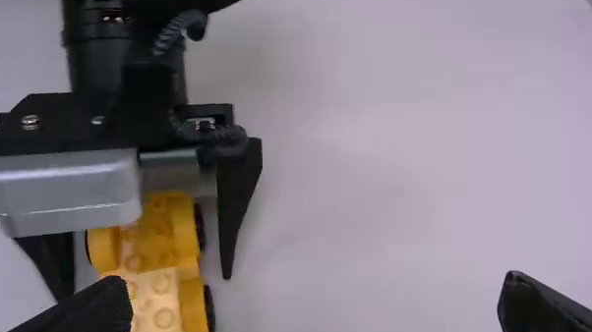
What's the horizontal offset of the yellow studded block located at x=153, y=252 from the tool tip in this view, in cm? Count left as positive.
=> 8.3
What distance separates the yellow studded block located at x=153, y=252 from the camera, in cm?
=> 20.0
